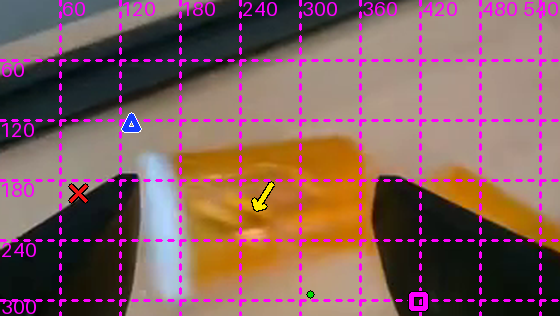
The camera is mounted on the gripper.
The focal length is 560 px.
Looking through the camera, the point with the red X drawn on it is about 183 mm away.
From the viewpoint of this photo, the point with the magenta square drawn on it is 91 mm away.
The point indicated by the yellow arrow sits 158 mm from the camera.
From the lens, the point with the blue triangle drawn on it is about 192 mm away.
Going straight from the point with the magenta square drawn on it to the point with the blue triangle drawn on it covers 129 mm.
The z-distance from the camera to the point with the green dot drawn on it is 196 mm.
